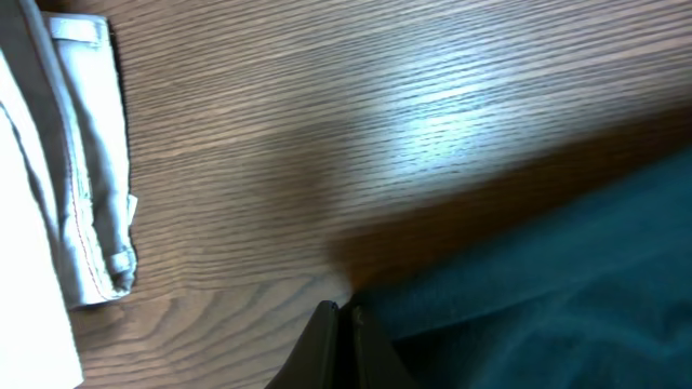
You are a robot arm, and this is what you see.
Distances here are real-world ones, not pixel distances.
The straight-line distance between point (x=673, y=141) and point (x=157, y=251) is 0.315 m.
The image puts point (x=199, y=117) at a depth of 0.212 m.
Point (x=450, y=291) lies at a distance from point (x=526, y=104) of about 0.117 m.
The image puts point (x=479, y=113) at a depth of 0.201 m.
distance from point (x=199, y=117) to point (x=479, y=113) is roughly 0.166 m
The distance from the camera to point (x=673, y=141) is 0.196 m.
